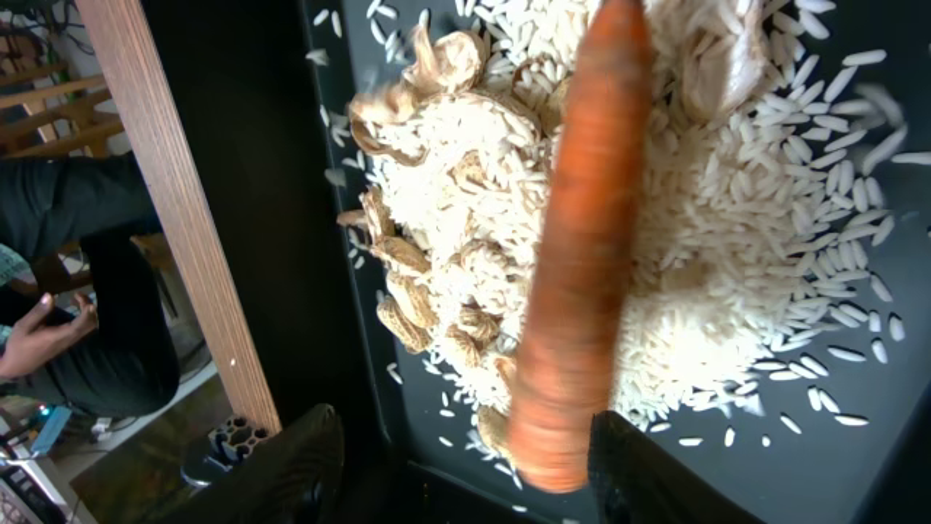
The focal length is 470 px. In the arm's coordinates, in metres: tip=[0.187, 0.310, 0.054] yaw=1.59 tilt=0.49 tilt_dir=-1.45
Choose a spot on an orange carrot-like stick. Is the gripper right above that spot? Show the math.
Orange carrot-like stick: at (563, 380)
Going straight down, the gripper lands at: (523, 343)
Offset right in the picture ≈ 0.012 m
Offset up in the picture ≈ -0.004 m
Picture right, in the arm's axes = (cos(yaw), sin(yaw)) = (cos(1.59), sin(1.59)) = (-0.019, 1.000)
Picture up, in the arm's axes = (-sin(yaw), cos(yaw)) = (-1.000, -0.019)
Move = offset right × picture right + offset up × picture up = 0.012 × (-0.019, 1.000) + (-0.004) × (-1.000, -0.019) = (0.004, 0.012) m
New position = tip + move = (0.187, 0.310) + (0.004, 0.012) = (0.191, 0.322) m
Distance to move = √(0.004² + 0.012²) = 0.013 m
Lined up (within 0.02 m)? 0.013 < 0.02, so yes
